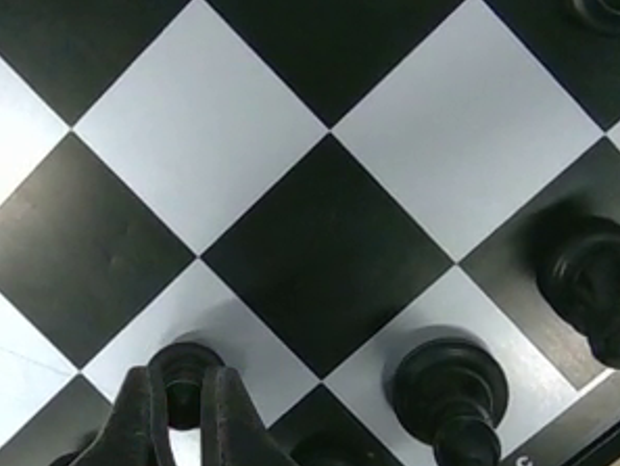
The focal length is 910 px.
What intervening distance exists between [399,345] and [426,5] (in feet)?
0.188

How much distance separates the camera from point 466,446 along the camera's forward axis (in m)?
0.145

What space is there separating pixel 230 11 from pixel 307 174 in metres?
0.030

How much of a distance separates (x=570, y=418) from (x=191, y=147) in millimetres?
82

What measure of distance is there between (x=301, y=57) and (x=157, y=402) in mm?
64

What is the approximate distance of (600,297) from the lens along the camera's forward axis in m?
0.148

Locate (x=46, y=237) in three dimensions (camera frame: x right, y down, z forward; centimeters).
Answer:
(-4.7, 0.1, 15.9)

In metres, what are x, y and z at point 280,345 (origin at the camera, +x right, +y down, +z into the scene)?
(-0.006, 0.020, 0.162)

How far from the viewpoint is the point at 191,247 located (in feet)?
0.522

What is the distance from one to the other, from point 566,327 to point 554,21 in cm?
5.1

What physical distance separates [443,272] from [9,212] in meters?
0.077

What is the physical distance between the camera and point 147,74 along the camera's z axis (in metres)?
0.154

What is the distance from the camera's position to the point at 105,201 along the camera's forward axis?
0.518 feet

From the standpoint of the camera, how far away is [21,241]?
0.159m

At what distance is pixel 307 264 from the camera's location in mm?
160

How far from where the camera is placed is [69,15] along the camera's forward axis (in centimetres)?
15.2

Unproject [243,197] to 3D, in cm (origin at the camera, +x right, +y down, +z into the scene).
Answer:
(-1.2, -0.6, 15.8)

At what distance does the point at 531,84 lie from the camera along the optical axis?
15.4 cm
